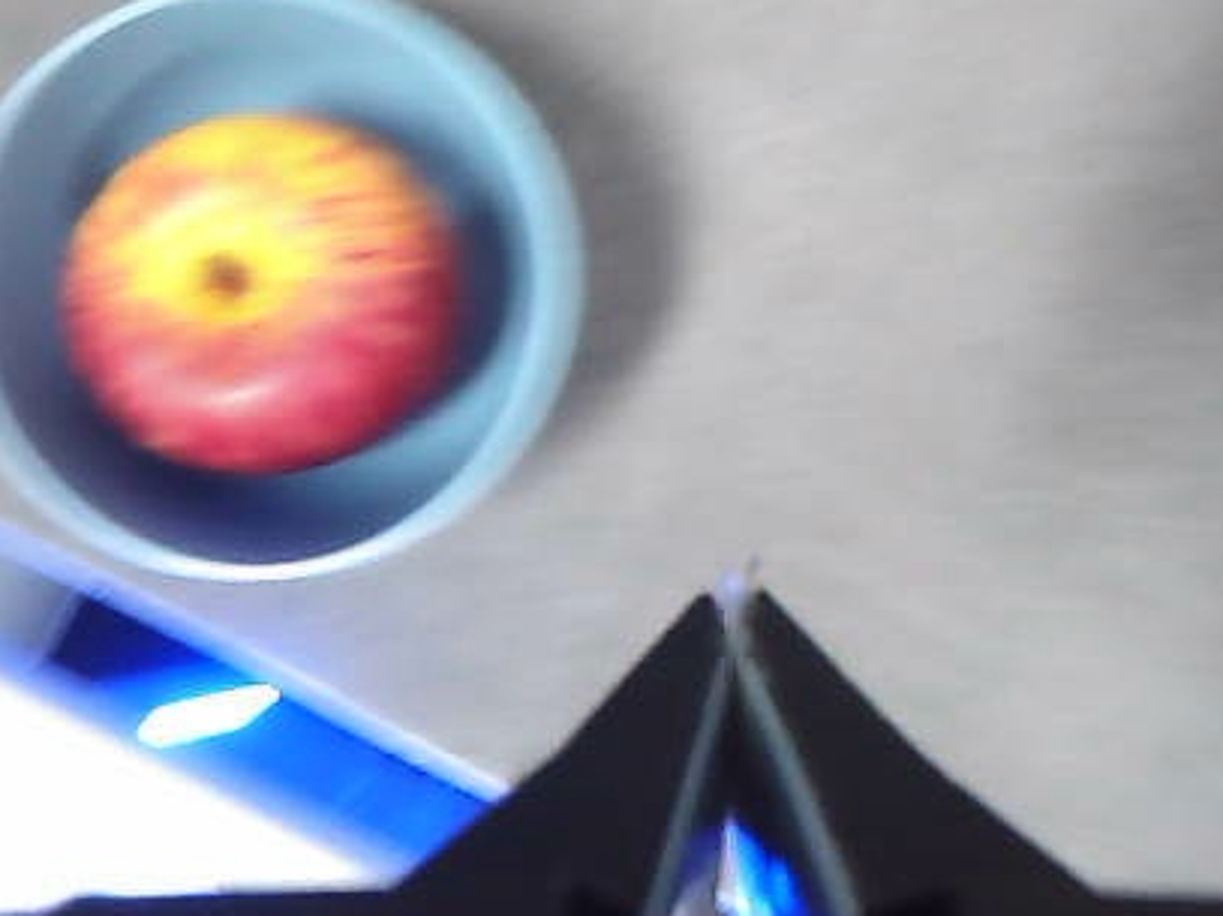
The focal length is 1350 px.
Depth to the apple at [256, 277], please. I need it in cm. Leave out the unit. 26.1
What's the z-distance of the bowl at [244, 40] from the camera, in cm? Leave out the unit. 29.1
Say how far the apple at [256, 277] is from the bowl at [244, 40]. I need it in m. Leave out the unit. 0.062
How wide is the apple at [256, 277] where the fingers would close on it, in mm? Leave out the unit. 75
